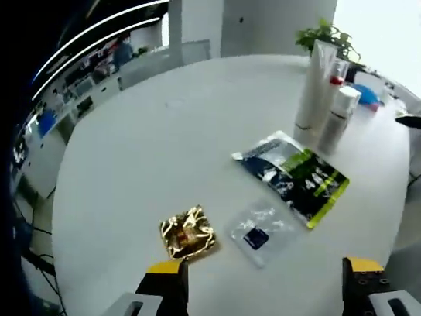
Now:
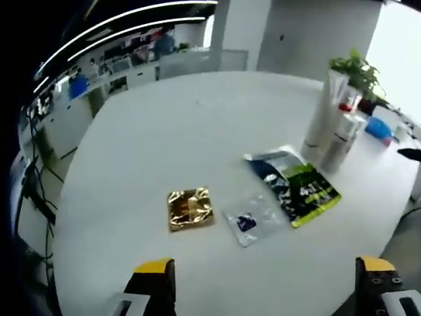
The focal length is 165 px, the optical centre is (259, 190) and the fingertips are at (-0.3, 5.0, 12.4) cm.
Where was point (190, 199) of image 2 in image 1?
[185, 225]
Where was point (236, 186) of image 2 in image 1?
[233, 195]
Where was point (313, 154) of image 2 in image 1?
[307, 137]
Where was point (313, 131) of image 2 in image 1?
[305, 111]
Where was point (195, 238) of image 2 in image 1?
[203, 270]
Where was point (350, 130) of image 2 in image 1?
[348, 106]
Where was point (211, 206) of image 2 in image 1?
[211, 227]
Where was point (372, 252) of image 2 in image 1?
[389, 234]
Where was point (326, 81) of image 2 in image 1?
[313, 56]
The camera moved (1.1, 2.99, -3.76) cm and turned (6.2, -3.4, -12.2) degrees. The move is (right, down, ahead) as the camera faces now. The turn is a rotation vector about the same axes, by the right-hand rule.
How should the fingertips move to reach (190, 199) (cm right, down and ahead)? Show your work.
In image 1: (185, 225)
Lens distortion: small
With the camera's turn undone = (185, 225) rotated by (-6.2, 3.4, 12.2) degrees = (187, 227)
Disparity in y = 227 - 199 = 28 px
Pixels from centre = 227 - 190 = 37 px
Depth = (focal length × move down - pixels from centre × move ahead) / disparity = (165 × 2.99 - 37 × (-3.76)) / 28 = (493.35 - (-139.12)) / 28 = 632.47 / 28 = 22.6 cm
Right of the camera ≈ -10.2 cm
Down from the camera ≈ 1.3 cm
Offset = (right, down, depth) - fingertips = (-10.2, 1.3, 22.6) - (-0.3, 5.0, 12.4) = (-9.9, -3.7, 10.2) cm
If I closed now, would that point be between the fingertips? no
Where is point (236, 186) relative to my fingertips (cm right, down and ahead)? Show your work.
In image 1: (233, 195)
Lens distortion: small
With the camera's turn undone = (233, 195) rotated by (-6.2, 3.4, 12.2) degrees = (240, 208)
Disparity in y = 208 - 186 = 22 px
Pixels from centre = 208 - 190 = 18 px
Depth = (focal length × move down - pixels from centre × move ahead) / disparity = (165 × 2.99 - 18 × (-3.76)) / 22 = (493.35 - (-67.68)) / 22 = 561.03 / 22 = 25.5 cm
Right of the camera = (x - centre x) × depth / focal length = (236 - 259) × 25.5 / 165 = -3.6 cm
Down from the camera = (y - centre y) × depth / focal length = (186 - 190) × 25.5 / 165 = -0.6 cm
Offset = (right, down, depth) - fingertips = (-3.6, -0.6, 25.5) - (-0.3, 5.0, 12.4) = (-3.3, -5.6, 13.1) cm
If I closed now, would that point be between the fingertips? no
